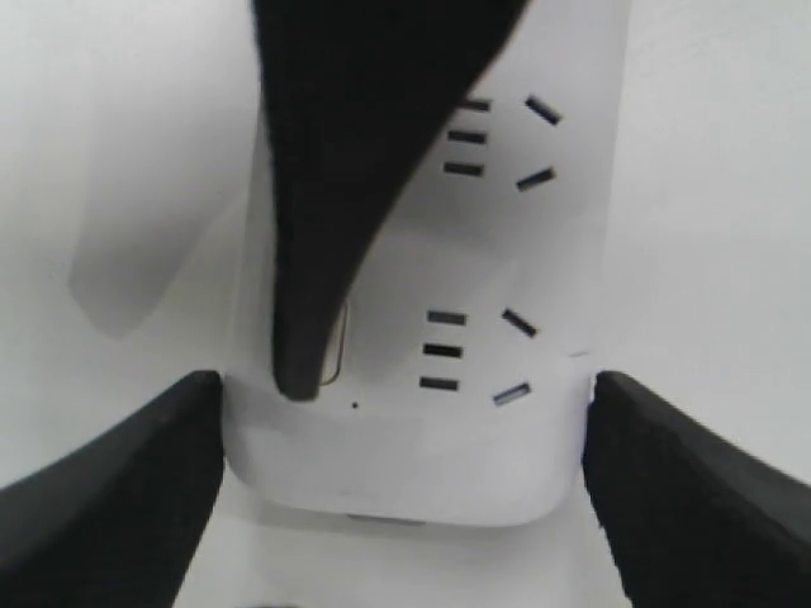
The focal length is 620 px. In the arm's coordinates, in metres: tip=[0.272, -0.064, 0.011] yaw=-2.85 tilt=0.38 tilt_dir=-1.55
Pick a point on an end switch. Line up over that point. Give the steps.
End switch: pixel (338, 356)
Going straight down, the gripper lands at: (411, 442)
Gap right in the image: about -0.014 m
Gap up in the image: about 0.017 m
Image right, in the arm's axes = (cos(yaw), sin(yaw)) = (cos(-2.85), sin(-2.85)) = (-0.958, -0.287)
Image up, in the arm's axes = (-sin(yaw), cos(yaw)) = (0.287, -0.958)
Move = gap right * image right + gap up * image up = -0.014 * (-0.958, -0.287) + 0.017 * (0.287, -0.958) = (0.018, -0.012) m
Target = tip + move = (0.272, -0.064) + (0.018, -0.012) = (0.290, -0.076) m
Distance to move = sqrt(0.018^2 + (-0.012)^2) = 0.022 m
Lined up before moving (within 0.02 m)? 0.022 >= 0.02, so no
